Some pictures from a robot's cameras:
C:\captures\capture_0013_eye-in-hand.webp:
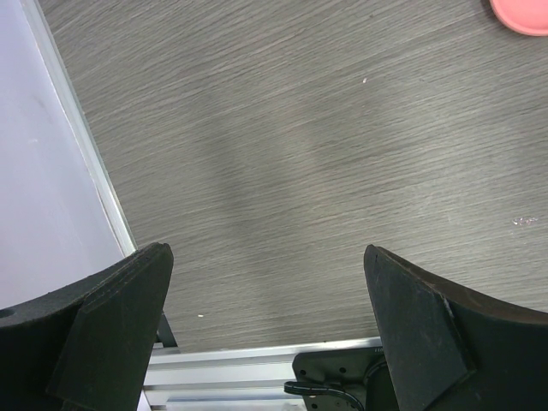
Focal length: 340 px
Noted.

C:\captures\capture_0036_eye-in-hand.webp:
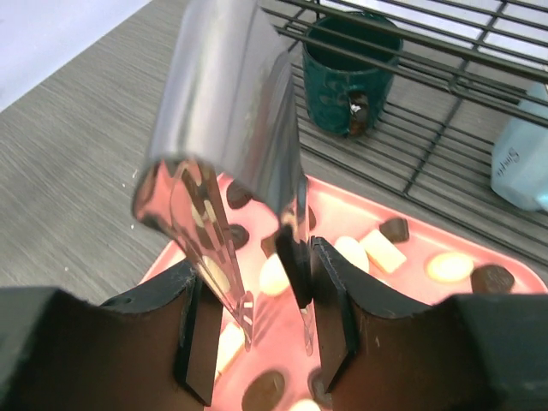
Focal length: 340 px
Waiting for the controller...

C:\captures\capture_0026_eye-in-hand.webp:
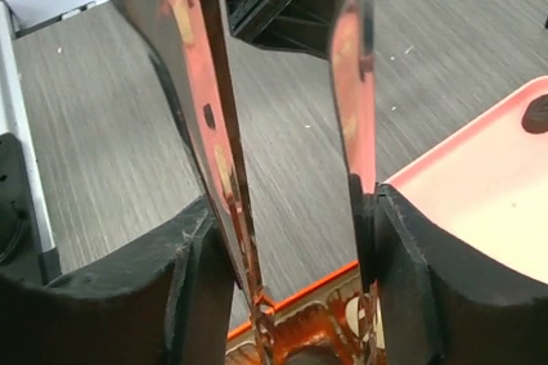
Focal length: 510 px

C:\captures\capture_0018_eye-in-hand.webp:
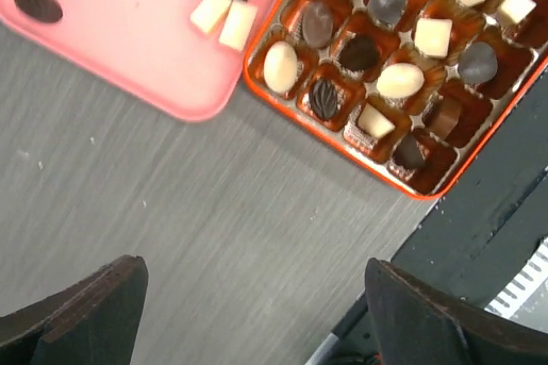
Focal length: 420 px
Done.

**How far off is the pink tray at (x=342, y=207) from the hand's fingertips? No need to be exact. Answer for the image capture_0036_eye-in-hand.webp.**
19 cm

